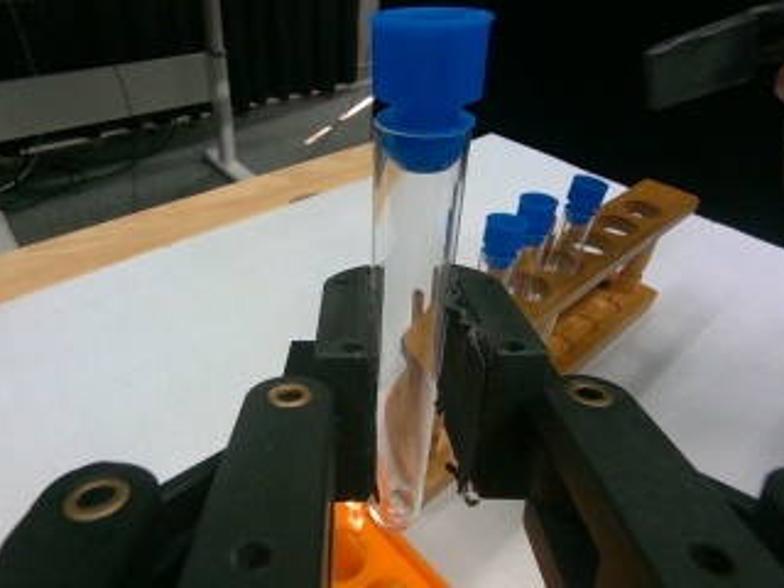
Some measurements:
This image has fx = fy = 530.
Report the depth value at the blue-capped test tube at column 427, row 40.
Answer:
I'd say 57 millimetres.
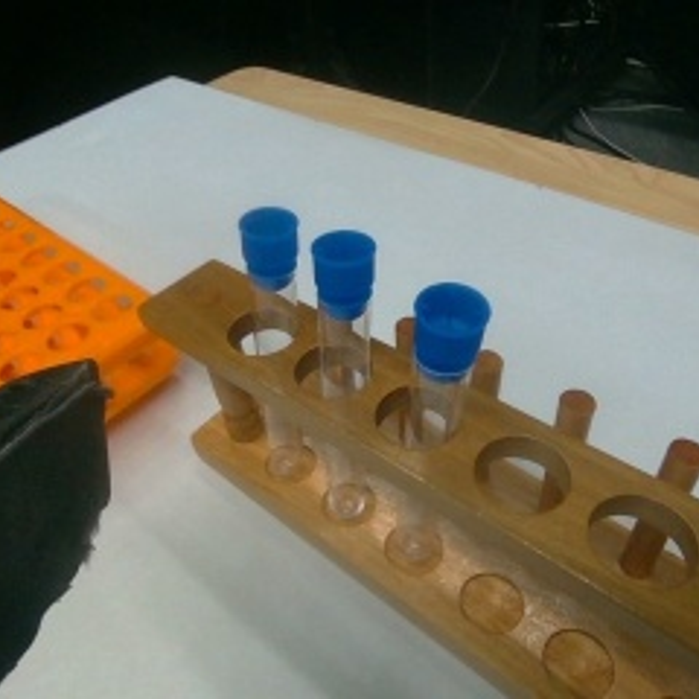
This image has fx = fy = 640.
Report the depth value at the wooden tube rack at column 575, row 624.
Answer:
I'd say 193 millimetres.
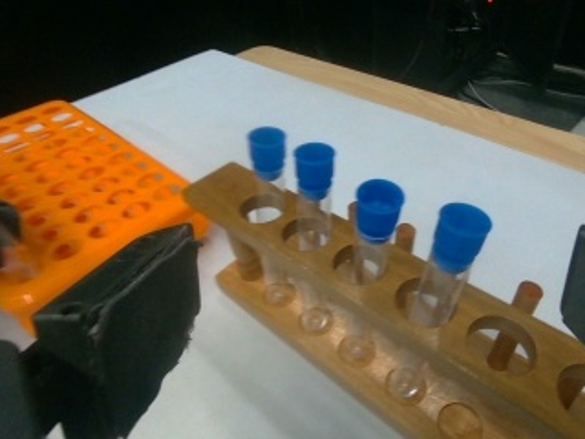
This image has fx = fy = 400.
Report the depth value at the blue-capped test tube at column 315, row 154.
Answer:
I'd say 156 millimetres.
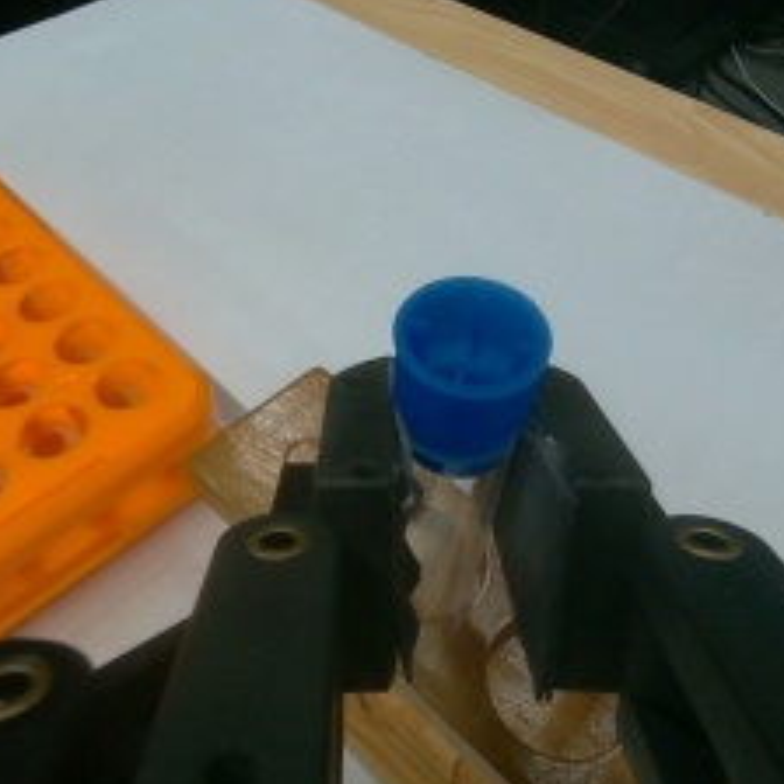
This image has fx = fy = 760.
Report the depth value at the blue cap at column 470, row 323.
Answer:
I'd say 68 millimetres.
